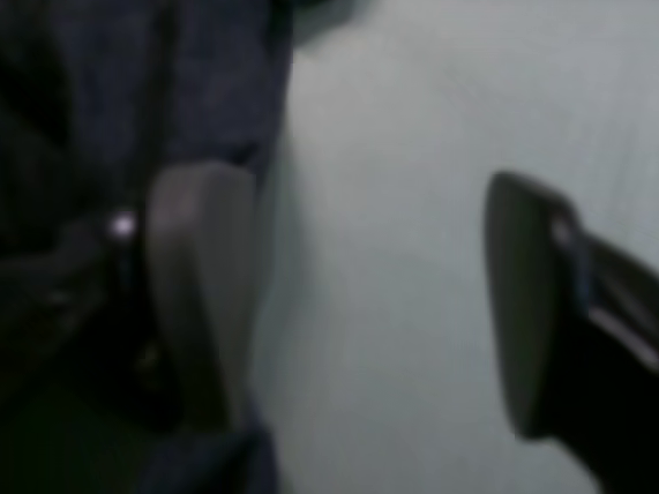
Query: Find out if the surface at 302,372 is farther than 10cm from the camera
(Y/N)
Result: Y
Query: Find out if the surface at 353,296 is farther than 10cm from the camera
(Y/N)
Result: Y
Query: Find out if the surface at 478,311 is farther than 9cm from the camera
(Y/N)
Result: Y
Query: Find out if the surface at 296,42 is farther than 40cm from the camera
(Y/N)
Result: N
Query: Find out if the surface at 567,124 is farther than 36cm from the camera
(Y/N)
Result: N
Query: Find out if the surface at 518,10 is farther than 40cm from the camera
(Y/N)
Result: N
